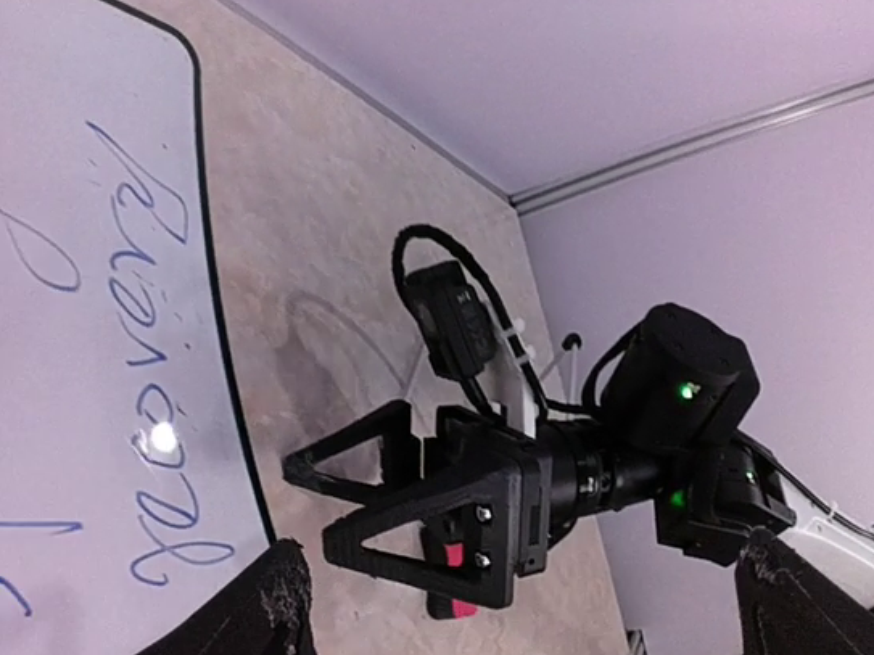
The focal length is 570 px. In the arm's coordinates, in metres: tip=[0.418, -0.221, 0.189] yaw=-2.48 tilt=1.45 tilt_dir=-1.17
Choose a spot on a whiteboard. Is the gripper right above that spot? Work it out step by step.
Whiteboard: at (121, 535)
Going straight down, the gripper lands at: (86, 588)
Error right in the image ~ 0.008 m
Error up in the image ~ 0.028 m
Image right, in the arm's axes = (cos(yaw), sin(yaw)) = (cos(-2.48), sin(-2.48)) = (-0.789, -0.614)
Image up, in the arm's axes = (-sin(yaw), cos(yaw)) = (0.614, -0.789)
Move = error right * image right + error up * image up = 0.008 * (-0.789, -0.614) + 0.028 * (0.614, -0.789) = (0.011, -0.027) m
Goal = tip + move = (0.418, -0.221) + (0.011, -0.027) = (0.429, -0.248) m
Length of the move = sqrt(0.011**2 + (-0.027)**2) = 0.029 m
Lined up (within 0.02 m)? 0.029 >= 0.02, so no
